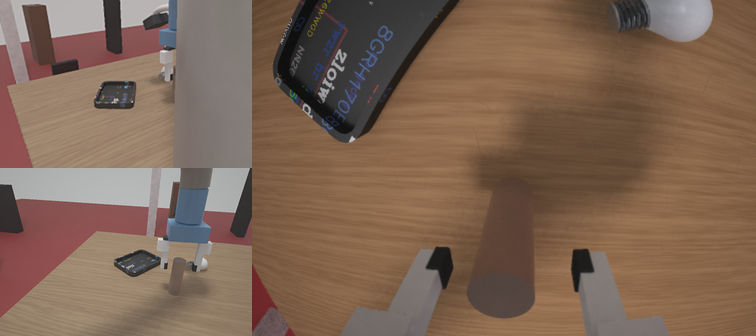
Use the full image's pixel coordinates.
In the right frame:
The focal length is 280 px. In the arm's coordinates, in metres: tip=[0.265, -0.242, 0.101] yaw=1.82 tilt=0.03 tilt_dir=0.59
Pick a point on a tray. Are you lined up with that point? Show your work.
Tray: pixel (357, 46)
Going straight down, the gripper lands at: (516, 195)
Error right in the picture ≈ -0.094 m
Error up in the picture ≈ 0.099 m
Picture right, in the arm's axes = (cos(yaw), sin(yaw)) = (cos(1.82), sin(1.82)) = (-0.247, 0.969)
Picture up, in the arm's axes = (-sin(yaw), cos(yaw)) = (-0.969, -0.247)
Move = error right · picture right + error up · picture up = -0.094 · (-0.247, 0.969) + 0.099 · (-0.969, -0.247) = (-0.073, -0.116) m
New position = tip + move = (0.265, -0.242) + (-0.073, -0.116) = (0.192, -0.358) m
Distance to move = √((-0.073)² + (-0.116)²) = 0.137 m
Lined up (within 0.02 m)? 0.137 ≥ 0.02, so no
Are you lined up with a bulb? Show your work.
Bulb: pixel (664, 11)
Going straight down, the gripper lands at: (516, 195)
Error right in the picture ≈ 0.071 m
Error up in the picture ≈ 0.111 m
Picture right, in the arm's axes = (cos(yaw), sin(yaw)) = (cos(1.82), sin(1.82)) = (-0.247, 0.969)
Picture up, in the arm's axes = (-sin(yaw), cos(yaw)) = (-0.969, -0.247)
Move = error right · picture right + error up · picture up = 0.071 · (-0.247, 0.969) + 0.111 · (-0.969, -0.247) = (-0.125, 0.041) m
New position = tip + move = (0.265, -0.242) + (-0.125, 0.041) = (0.140, -0.201) m
Distance to move = √((-0.125)² + 0.041²) = 0.132 m
Lined up (within 0.02 m)? 0.132 ≥ 0.02, so no
